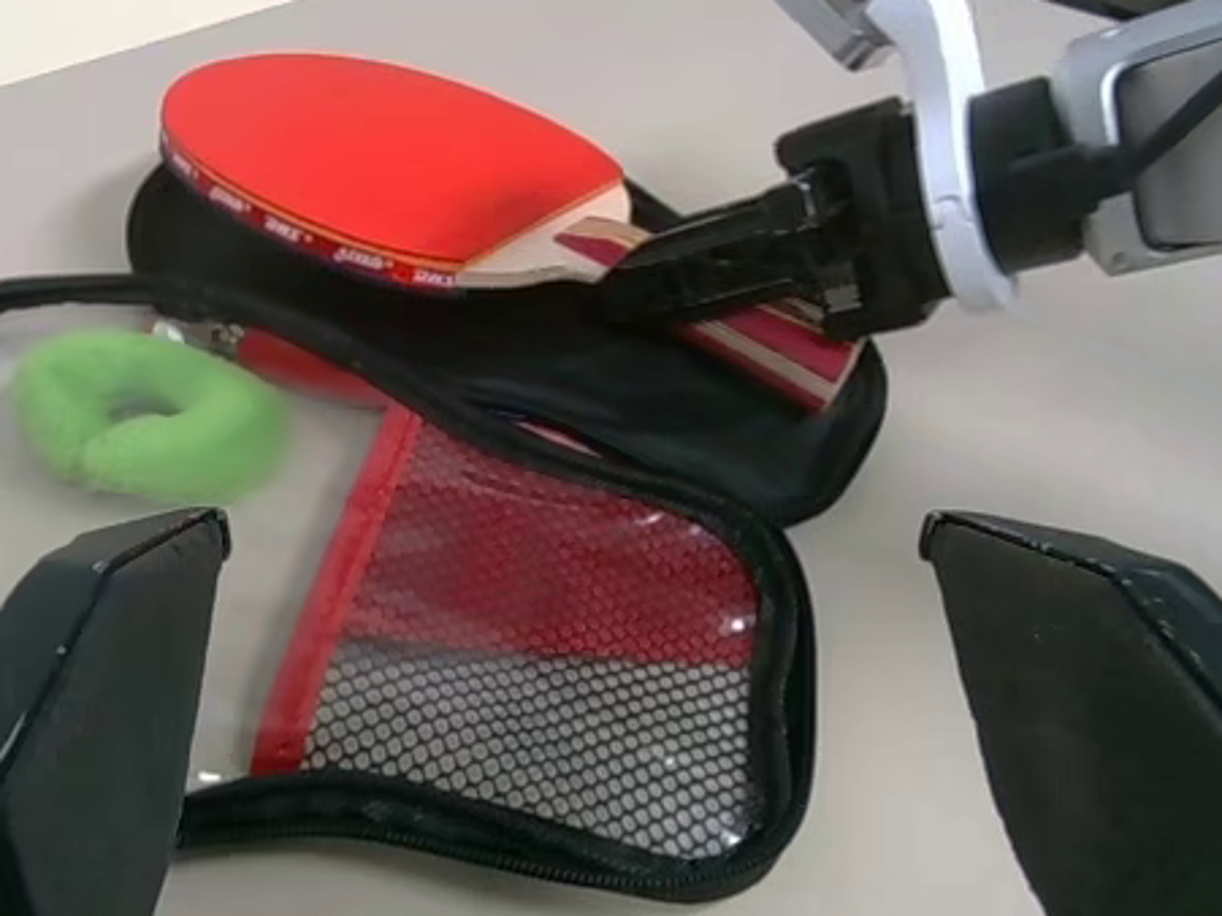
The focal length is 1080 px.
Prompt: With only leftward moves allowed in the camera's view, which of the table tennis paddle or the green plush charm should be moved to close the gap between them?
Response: The table tennis paddle

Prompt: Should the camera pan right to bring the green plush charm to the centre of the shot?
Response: No

